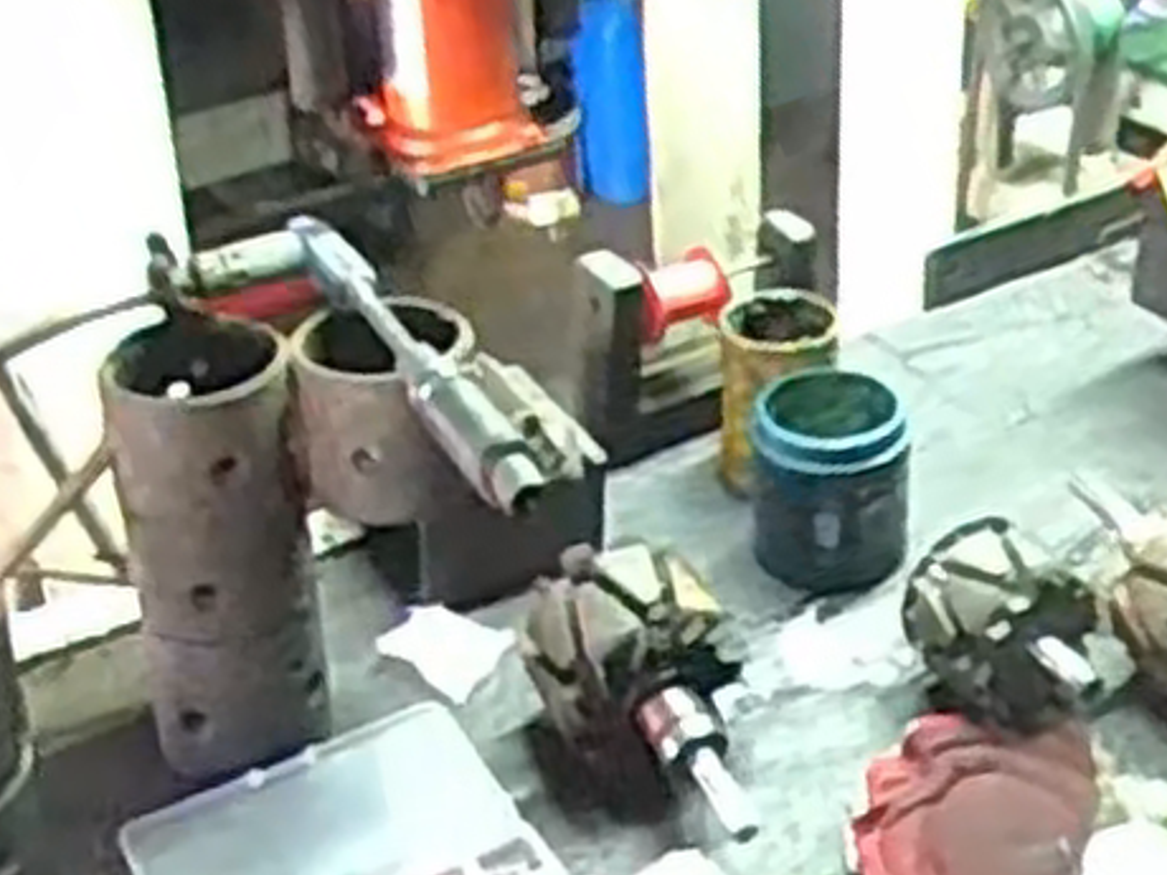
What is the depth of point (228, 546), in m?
0.898
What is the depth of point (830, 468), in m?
1.056
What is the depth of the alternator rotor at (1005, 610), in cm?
99.1
